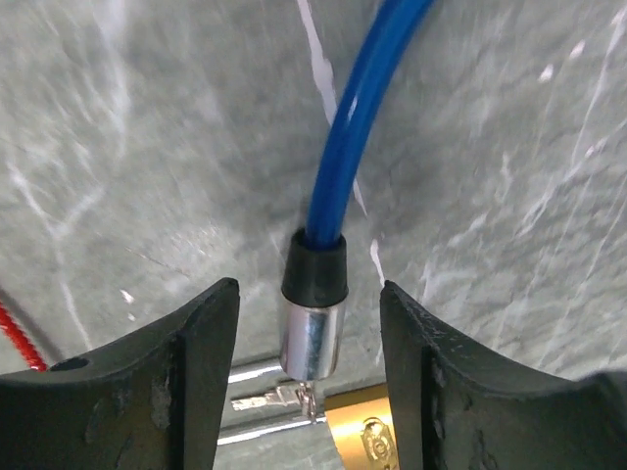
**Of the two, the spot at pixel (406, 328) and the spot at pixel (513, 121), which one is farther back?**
spot at pixel (513, 121)

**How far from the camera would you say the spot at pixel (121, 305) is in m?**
0.175

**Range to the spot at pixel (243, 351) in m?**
0.191

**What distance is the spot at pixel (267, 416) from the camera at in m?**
0.216

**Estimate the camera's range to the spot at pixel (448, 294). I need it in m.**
0.179

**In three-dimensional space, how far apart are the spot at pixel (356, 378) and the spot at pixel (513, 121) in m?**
0.133

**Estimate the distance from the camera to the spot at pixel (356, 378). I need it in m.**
0.204

